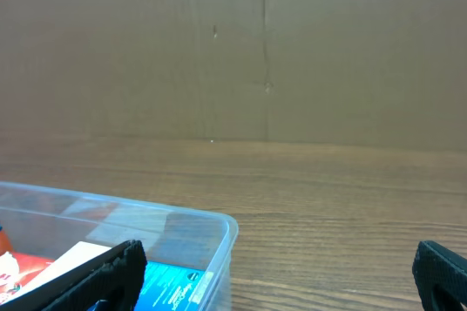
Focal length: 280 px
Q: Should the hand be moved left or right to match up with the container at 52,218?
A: Left
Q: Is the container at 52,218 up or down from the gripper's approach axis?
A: Down
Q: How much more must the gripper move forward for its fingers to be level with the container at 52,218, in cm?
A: 17.7 cm
